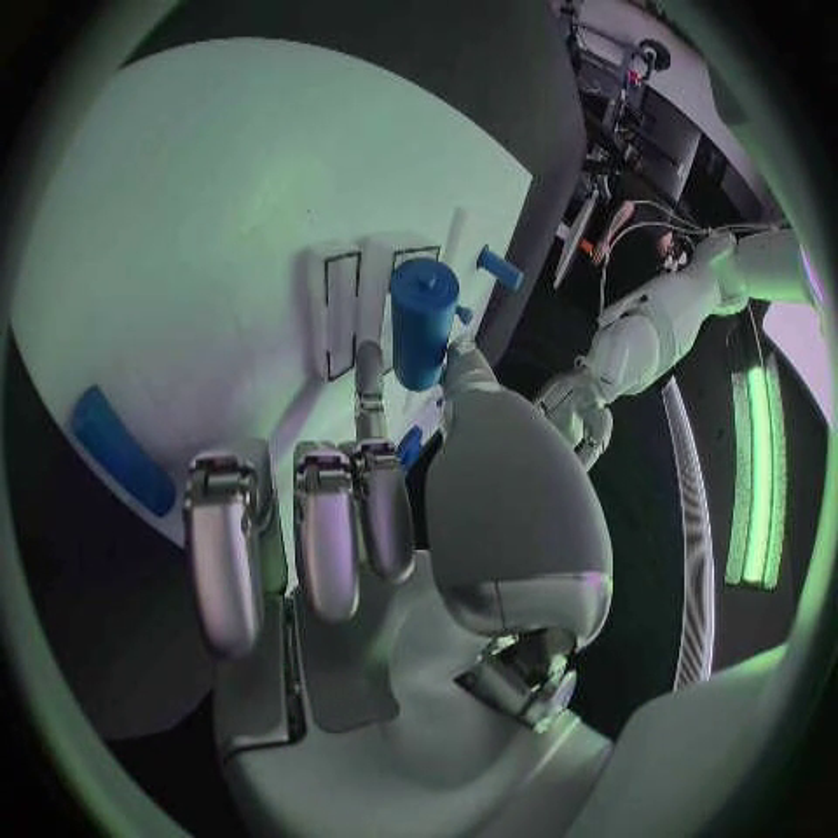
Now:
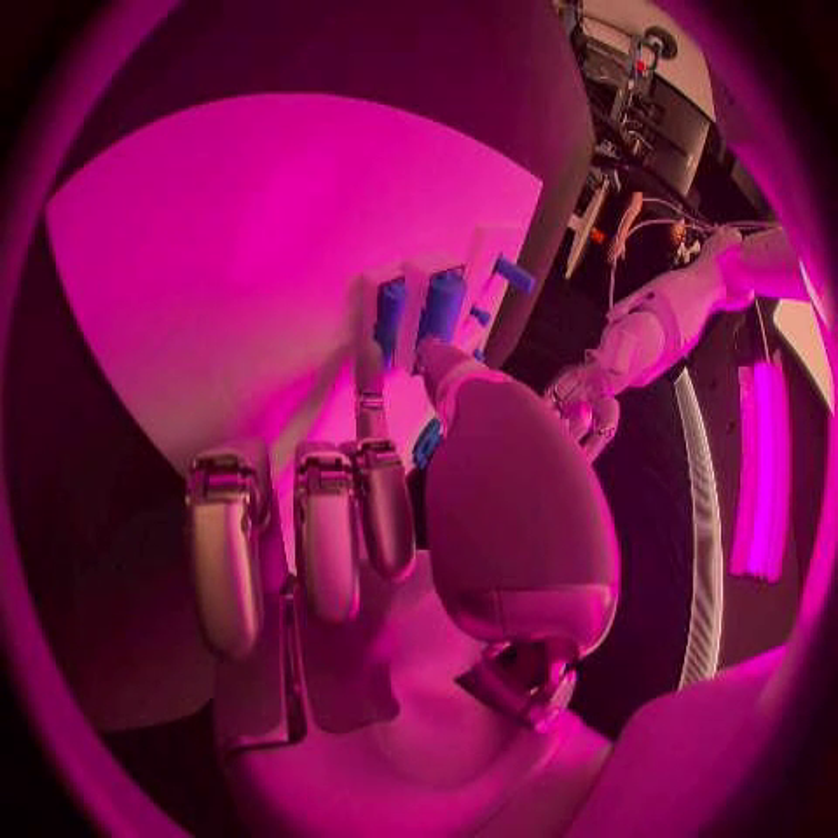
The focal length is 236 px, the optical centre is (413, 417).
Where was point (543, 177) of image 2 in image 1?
[533, 170]
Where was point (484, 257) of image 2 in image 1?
[468, 247]
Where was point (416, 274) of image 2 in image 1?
[380, 250]
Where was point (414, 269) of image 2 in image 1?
[378, 245]
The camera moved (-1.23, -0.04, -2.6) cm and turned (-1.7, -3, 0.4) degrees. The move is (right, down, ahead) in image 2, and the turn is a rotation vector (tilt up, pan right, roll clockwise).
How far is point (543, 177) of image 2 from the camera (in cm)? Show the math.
In image 1: (533, 170)
Lens distortion: too large to triangulate
Estimated depth ≈ 21.2 cm
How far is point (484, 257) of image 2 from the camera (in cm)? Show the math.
In image 1: (468, 247)
Lens distortion: too large to triangulate
Estimated depth ≈ 19.6 cm
